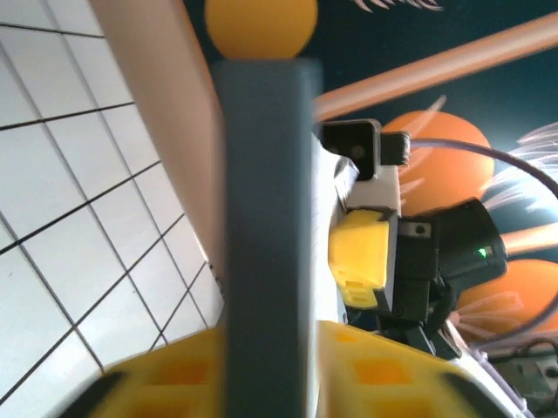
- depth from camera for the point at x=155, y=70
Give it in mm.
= 599
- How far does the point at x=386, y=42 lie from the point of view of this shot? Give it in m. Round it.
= 0.55
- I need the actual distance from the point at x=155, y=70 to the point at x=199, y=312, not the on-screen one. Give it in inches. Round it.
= 17
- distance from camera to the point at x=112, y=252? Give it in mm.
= 424
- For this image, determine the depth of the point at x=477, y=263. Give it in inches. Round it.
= 11
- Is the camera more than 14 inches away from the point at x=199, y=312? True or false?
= true
